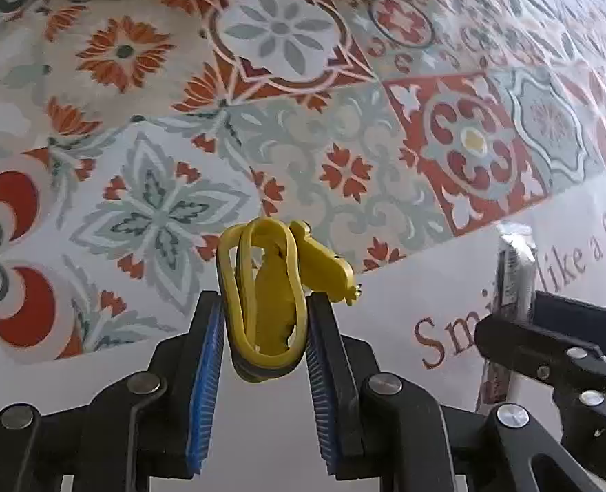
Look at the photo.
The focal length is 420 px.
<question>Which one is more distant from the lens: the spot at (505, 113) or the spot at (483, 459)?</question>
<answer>I'd go with the spot at (505, 113).</answer>
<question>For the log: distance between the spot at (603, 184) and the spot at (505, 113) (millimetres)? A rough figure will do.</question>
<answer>Around 110 millimeters.</answer>
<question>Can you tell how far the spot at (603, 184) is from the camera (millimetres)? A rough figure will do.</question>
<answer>That's 273 millimeters.</answer>
